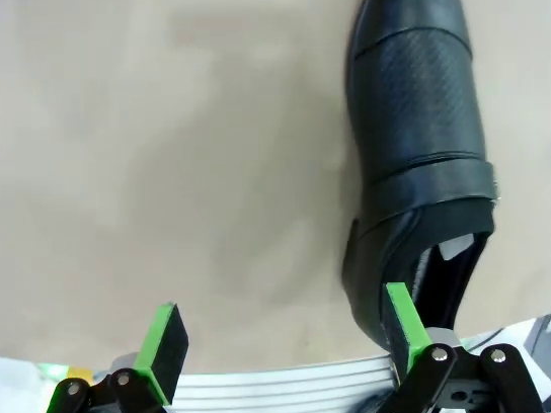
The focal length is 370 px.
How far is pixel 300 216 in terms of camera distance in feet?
0.85

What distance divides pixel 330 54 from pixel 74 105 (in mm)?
165

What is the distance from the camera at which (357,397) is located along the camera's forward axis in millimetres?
571

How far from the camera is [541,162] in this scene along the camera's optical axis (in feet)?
0.93

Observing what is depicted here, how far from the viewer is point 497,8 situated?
0.22m

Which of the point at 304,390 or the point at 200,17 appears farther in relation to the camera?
the point at 304,390

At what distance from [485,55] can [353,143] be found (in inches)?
5.15

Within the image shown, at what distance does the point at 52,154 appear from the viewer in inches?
8.26

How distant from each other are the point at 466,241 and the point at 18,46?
0.999 ft

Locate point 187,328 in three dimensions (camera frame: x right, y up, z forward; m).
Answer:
(-0.071, -0.099, 0.282)

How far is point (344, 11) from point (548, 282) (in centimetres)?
39.9

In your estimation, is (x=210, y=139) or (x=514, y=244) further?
(x=514, y=244)

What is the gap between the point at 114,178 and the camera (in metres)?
0.23

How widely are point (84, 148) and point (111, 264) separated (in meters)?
0.09

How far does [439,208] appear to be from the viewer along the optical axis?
6.83 inches

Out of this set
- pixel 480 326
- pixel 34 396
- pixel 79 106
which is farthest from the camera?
pixel 34 396

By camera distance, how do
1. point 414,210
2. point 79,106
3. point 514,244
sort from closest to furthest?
point 414,210 < point 79,106 < point 514,244

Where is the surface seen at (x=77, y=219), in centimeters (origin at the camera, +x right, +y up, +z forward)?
(-13.7, -0.9, 23.0)

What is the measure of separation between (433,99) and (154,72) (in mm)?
161

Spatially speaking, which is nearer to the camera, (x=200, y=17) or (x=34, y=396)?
(x=200, y=17)

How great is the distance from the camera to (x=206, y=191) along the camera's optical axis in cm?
24.0

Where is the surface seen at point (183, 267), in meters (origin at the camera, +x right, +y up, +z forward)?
(-0.066, -0.045, 0.259)

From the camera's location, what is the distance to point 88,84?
0.20 m
